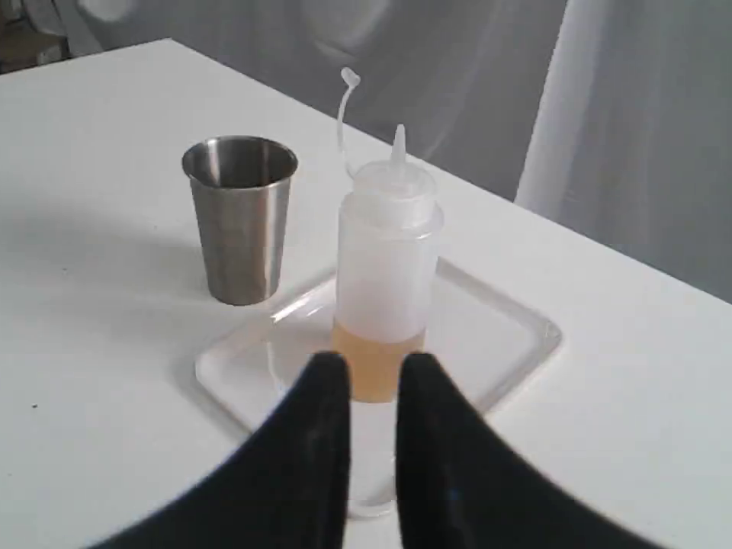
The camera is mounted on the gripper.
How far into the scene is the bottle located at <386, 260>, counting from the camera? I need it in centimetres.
It's about 43.9 cm away.
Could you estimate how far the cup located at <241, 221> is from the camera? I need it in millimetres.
Depth: 519 mm.
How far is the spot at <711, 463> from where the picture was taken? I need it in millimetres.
Depth: 506 mm.
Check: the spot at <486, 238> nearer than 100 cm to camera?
Yes.
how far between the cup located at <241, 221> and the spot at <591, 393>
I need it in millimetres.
307 mm
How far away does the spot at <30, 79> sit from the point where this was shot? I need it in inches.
35.2 in.
